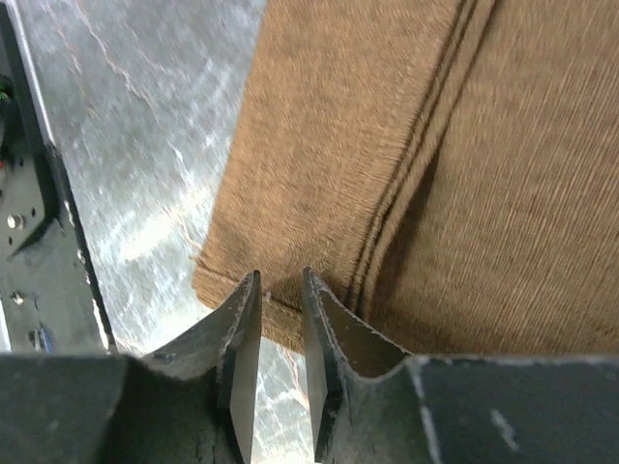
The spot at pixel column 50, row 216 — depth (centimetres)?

26.4 centimetres

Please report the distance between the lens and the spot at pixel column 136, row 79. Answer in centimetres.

22.4 centimetres

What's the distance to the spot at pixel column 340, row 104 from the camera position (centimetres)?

14.6 centimetres

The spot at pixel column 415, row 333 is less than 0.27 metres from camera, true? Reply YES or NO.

YES

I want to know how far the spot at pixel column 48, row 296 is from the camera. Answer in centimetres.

26.9 centimetres

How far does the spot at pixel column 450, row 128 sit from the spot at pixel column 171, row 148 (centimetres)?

13.6 centimetres

